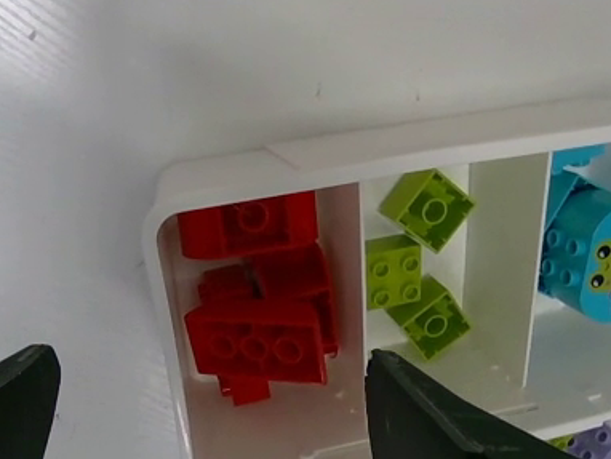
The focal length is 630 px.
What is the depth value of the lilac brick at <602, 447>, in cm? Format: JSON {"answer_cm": 40.2}
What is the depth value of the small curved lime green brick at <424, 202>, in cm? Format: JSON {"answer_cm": 30.9}
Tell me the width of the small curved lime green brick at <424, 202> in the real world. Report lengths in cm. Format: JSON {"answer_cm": 3.8}
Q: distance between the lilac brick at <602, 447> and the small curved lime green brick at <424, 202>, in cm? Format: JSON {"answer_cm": 22.4}
